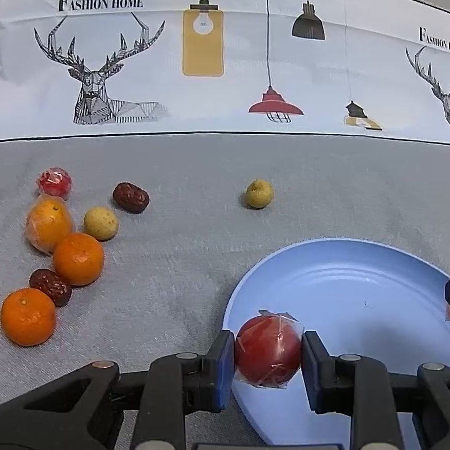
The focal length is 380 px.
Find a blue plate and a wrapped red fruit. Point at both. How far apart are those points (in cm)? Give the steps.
Blue plate: pixel (384, 274), depth ≈ 29.4 cm
Wrapped red fruit: pixel (268, 351), depth ≈ 13.6 cm
Difference across the image ≈ 9.3 cm
Depth difference = 29.4 - 13.6 = 15.8 cm
Distance = √(difference across the image² + depth difference²) = √(9.3² + 15.8²) = 18.3 cm
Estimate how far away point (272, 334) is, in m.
0.139
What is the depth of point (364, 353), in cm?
24.5
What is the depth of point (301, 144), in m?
0.463
